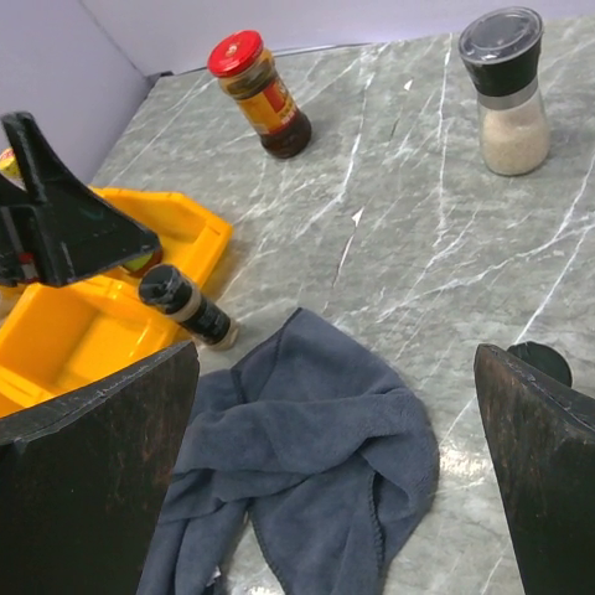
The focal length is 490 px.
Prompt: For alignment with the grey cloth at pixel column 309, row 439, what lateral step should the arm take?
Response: left by 2.7 centimeters

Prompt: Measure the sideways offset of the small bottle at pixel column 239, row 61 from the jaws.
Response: left by 11.1 centimeters

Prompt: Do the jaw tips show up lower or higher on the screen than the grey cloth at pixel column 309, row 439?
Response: higher

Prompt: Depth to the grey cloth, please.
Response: 37.7 centimeters

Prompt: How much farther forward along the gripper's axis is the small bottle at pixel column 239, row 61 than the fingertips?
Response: 42.0 centimeters

